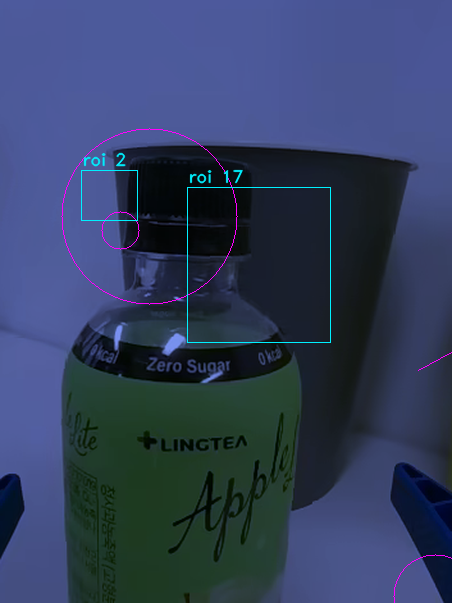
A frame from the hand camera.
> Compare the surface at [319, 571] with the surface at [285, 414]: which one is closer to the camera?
the surface at [285, 414]
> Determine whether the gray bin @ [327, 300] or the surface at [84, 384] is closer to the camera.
the surface at [84, 384]
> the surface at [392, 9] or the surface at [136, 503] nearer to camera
the surface at [136, 503]
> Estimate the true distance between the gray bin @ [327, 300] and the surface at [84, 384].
20.1 cm
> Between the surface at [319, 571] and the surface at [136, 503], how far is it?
21.3 cm
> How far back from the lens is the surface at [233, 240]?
11.7 cm
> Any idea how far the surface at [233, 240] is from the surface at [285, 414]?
4.2 cm
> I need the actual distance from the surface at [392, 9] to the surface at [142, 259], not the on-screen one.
35.8 cm
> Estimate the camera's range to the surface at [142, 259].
11.8 cm
